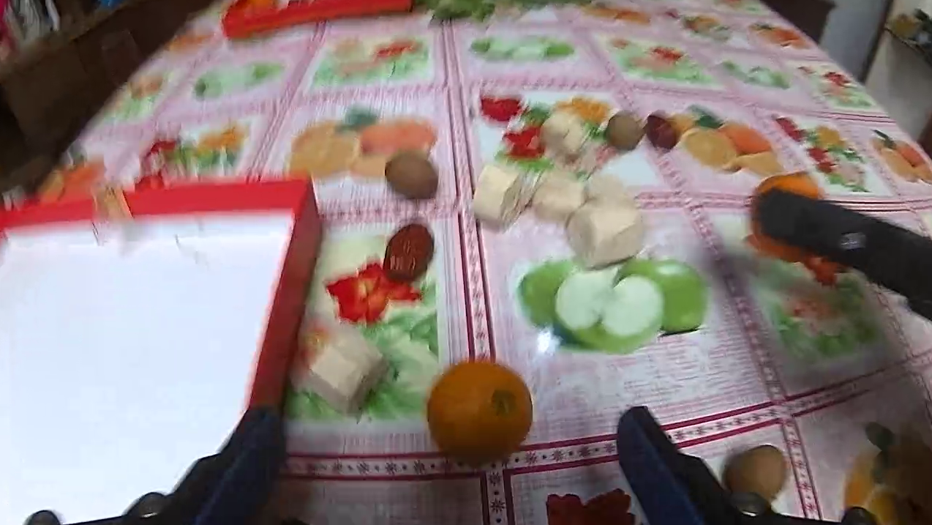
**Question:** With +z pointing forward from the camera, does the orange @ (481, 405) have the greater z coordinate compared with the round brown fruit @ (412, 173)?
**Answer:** no

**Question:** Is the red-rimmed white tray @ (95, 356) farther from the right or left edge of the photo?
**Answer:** right

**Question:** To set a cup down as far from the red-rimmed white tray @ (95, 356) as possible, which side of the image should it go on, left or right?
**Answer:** right

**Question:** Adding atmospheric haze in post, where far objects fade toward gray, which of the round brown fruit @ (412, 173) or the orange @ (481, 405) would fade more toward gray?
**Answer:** the round brown fruit

